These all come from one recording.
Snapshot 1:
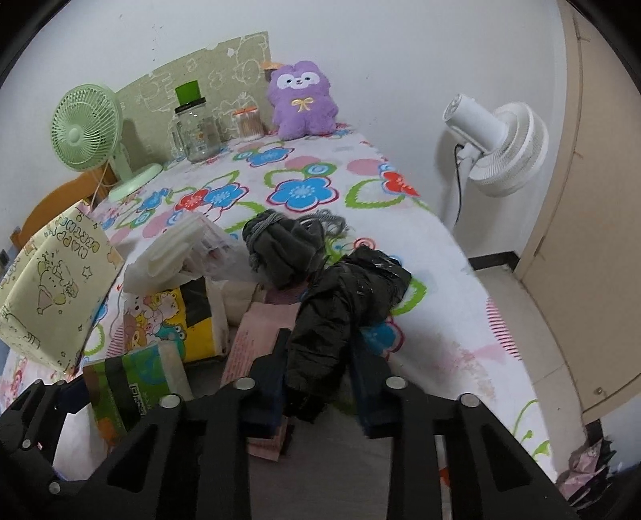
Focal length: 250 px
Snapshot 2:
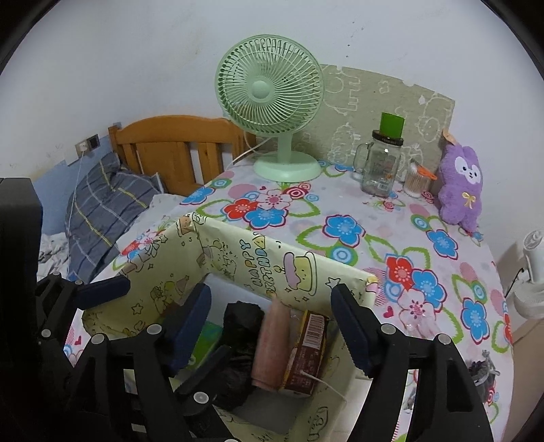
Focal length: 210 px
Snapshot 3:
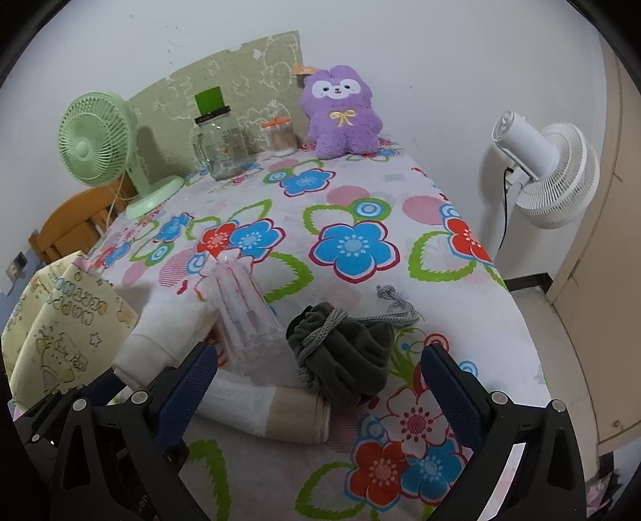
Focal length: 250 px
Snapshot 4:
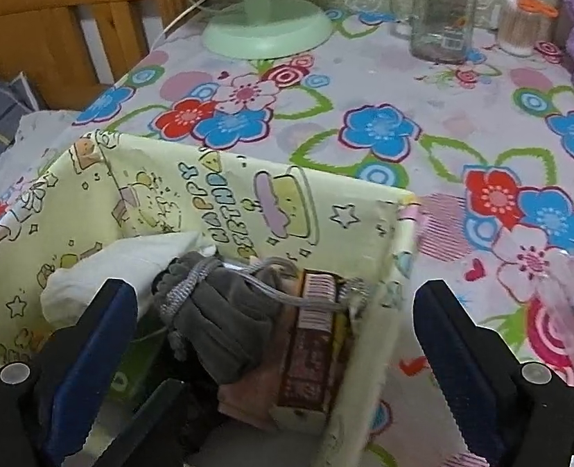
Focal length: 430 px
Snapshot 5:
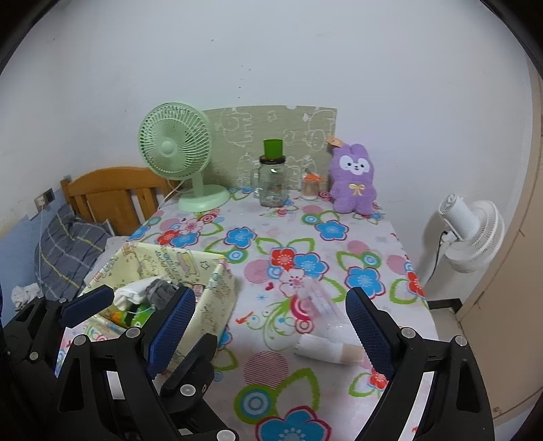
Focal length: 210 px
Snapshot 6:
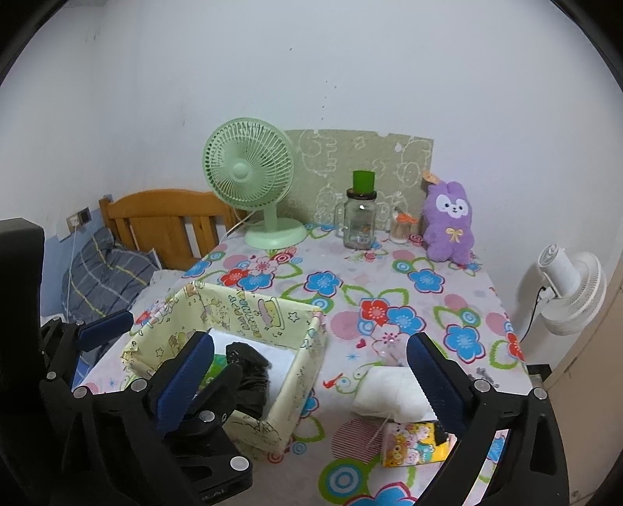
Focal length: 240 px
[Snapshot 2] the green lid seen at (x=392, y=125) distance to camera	33.3 centimetres
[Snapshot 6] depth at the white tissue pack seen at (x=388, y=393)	23.1 centimetres
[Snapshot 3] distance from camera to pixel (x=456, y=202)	62.1 centimetres
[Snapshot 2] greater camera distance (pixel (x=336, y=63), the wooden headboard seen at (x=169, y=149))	the wooden headboard seen at (x=169, y=149)
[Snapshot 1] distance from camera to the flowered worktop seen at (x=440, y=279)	16.2 centimetres
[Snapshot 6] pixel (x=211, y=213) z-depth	77.4 centimetres
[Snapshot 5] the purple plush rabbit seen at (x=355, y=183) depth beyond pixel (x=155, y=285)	28.2 centimetres
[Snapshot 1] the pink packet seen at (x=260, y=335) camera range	13.7 centimetres
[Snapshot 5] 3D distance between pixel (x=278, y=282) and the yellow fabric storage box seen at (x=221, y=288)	13.3 centimetres
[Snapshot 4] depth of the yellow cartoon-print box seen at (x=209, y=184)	22.5 centimetres
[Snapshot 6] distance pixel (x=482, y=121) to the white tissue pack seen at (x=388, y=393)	68.6 centimetres
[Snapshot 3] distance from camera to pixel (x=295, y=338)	13.0 centimetres
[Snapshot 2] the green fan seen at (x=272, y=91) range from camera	30.7 centimetres
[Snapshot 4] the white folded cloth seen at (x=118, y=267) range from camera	20.3 centimetres
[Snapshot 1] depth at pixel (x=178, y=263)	15.0 centimetres
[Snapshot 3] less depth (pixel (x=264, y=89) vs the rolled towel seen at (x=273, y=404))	the rolled towel seen at (x=273, y=404)
